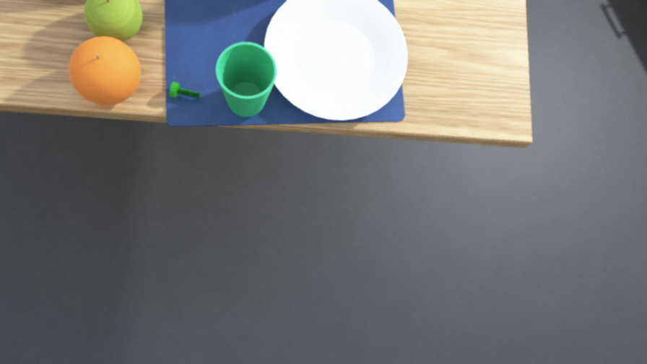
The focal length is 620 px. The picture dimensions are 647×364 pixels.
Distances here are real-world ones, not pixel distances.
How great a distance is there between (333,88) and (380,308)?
0.816 metres

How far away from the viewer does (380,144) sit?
1.610m

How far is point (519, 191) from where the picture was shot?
5.346 ft

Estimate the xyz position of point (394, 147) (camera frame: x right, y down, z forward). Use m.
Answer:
(0.186, -0.090, 1.613)

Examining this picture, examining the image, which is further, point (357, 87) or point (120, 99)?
point (357, 87)

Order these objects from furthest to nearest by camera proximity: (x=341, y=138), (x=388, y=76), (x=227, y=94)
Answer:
(x=341, y=138) > (x=388, y=76) > (x=227, y=94)

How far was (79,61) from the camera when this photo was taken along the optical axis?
73.1 cm

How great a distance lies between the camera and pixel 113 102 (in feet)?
2.498

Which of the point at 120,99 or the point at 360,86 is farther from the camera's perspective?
the point at 360,86

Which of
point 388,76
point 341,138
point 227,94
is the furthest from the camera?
point 341,138

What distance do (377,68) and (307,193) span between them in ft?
2.429

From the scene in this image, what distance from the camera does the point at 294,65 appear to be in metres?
0.834

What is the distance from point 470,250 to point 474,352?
0.816 ft

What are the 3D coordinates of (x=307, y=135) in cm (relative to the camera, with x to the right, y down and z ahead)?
(-4.0, -12.0, 159.0)

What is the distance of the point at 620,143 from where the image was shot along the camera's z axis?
5.577ft

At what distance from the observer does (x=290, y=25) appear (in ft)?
2.752

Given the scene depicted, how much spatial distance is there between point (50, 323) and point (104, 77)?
0.891m

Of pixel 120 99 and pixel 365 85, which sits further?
pixel 365 85

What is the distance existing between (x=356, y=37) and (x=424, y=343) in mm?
904

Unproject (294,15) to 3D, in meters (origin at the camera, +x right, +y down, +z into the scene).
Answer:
(-0.039, -0.226, 0.840)

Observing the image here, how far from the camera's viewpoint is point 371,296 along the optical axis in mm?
1517

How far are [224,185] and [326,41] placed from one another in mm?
755

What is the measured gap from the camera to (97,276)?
4.744 ft
